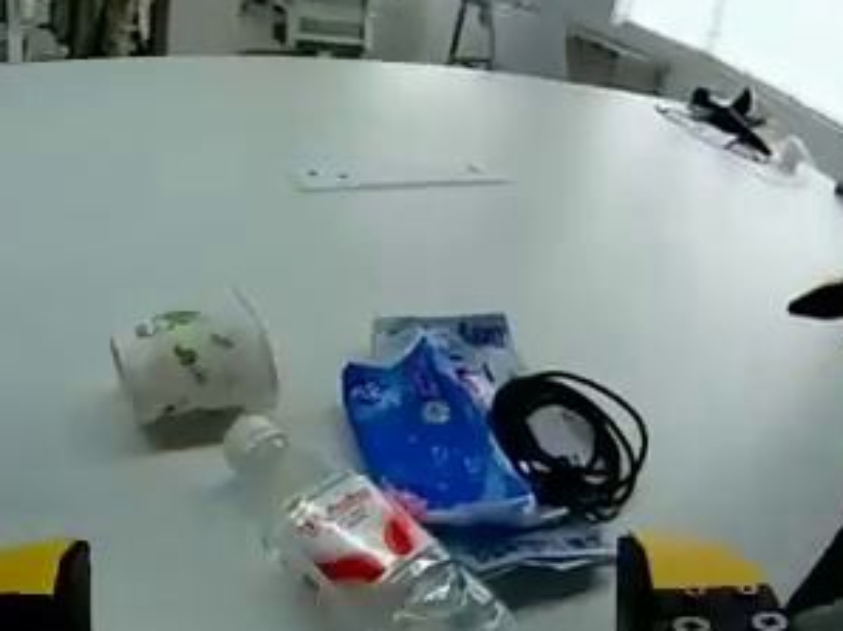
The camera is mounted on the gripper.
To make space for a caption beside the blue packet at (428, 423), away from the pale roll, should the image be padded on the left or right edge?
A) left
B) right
B
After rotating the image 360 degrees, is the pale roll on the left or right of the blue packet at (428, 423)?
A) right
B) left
B
